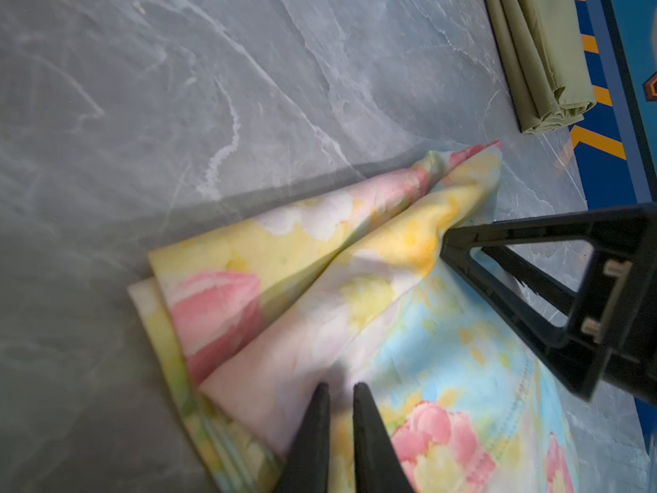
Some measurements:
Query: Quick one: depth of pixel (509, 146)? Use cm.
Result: 25.5 cm
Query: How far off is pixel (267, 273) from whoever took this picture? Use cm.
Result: 9.2 cm
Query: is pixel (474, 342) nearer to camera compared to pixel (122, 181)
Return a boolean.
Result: False
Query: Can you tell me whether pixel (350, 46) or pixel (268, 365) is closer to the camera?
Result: Pixel (268, 365)
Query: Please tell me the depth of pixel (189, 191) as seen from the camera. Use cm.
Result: 9.1 cm
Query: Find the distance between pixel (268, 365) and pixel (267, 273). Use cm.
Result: 2.6 cm
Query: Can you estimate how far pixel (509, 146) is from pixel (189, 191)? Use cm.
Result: 28.4 cm
